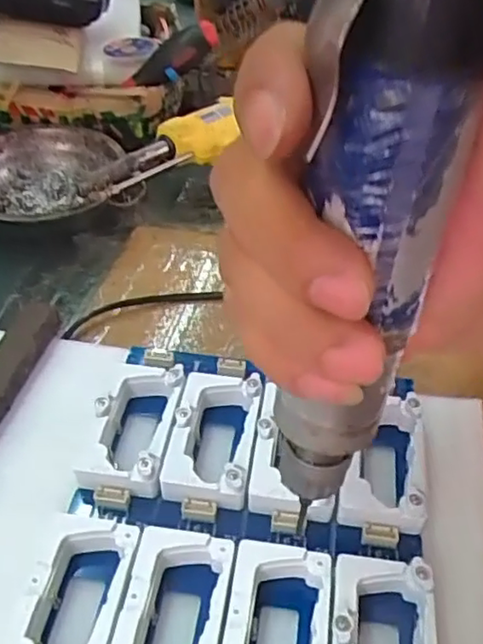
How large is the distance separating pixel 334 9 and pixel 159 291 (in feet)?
0.982

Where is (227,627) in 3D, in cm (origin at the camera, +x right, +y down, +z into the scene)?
(-0.5, 11.8, 23.5)

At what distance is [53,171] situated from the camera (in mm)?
519

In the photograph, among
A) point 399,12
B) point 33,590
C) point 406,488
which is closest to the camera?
point 399,12

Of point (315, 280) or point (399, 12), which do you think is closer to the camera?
point (399, 12)

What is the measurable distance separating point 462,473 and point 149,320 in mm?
211

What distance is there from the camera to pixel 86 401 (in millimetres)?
321

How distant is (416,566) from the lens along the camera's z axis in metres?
0.252

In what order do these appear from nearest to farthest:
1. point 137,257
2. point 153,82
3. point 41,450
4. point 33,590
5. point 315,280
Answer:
point 315,280 < point 33,590 < point 41,450 < point 137,257 < point 153,82

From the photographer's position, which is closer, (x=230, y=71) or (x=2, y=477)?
(x=2, y=477)

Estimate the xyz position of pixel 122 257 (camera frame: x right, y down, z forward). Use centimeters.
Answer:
(-8.5, -4.6, 45.2)

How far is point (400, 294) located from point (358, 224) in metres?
0.025

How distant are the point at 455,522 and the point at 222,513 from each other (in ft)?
0.386

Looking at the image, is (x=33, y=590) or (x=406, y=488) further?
(x=406, y=488)

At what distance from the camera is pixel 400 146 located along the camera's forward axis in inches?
5.56

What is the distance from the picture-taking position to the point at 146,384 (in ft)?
1.085

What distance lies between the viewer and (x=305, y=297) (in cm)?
15.8

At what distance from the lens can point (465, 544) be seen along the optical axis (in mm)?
301

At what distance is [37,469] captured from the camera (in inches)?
11.81

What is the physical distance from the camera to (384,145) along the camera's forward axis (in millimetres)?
142

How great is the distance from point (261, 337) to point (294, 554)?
0.125 meters

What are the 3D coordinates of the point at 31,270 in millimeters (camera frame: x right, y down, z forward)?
(-148, -36, 448)

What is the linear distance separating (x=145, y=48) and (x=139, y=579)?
42.0 centimetres
